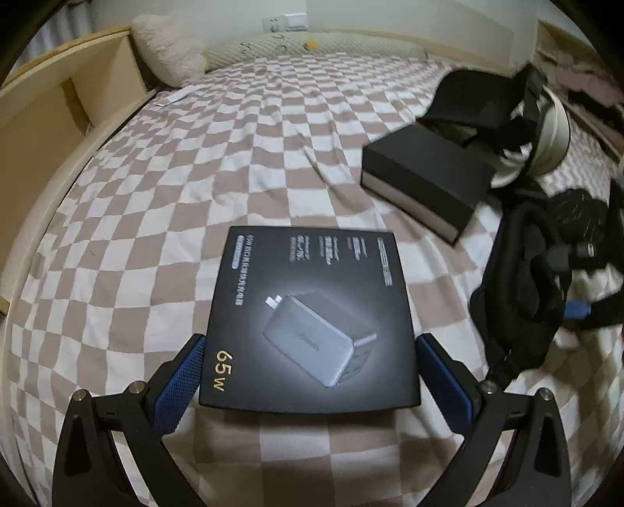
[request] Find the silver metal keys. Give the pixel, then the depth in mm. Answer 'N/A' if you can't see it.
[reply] N/A
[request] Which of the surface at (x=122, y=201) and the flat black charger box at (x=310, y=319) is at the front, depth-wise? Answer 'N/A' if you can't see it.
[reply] flat black charger box at (x=310, y=319)
